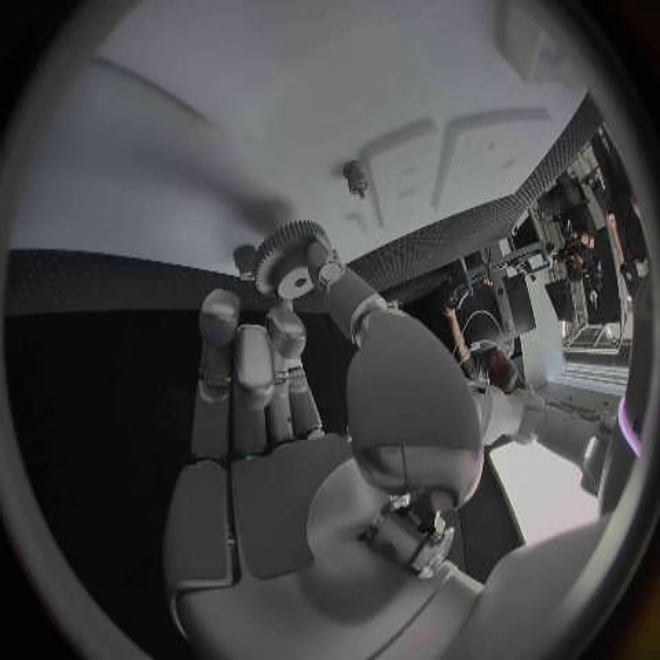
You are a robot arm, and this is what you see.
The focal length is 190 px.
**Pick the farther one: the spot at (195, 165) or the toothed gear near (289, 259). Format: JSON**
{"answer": "toothed gear near (289, 259)"}

